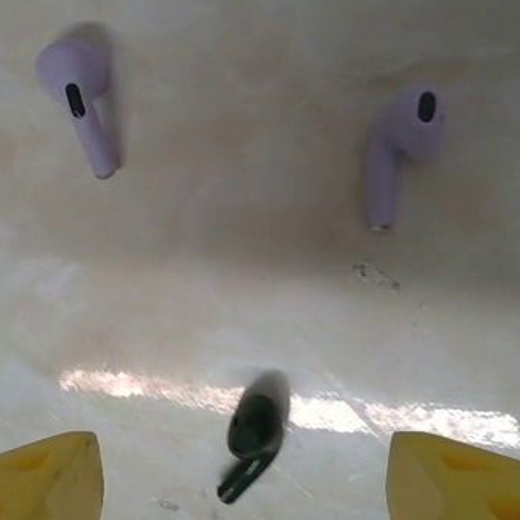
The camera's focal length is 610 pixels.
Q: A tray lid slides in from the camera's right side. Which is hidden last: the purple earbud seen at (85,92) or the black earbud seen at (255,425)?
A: the purple earbud
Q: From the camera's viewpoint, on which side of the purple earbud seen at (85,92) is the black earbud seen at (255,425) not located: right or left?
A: left
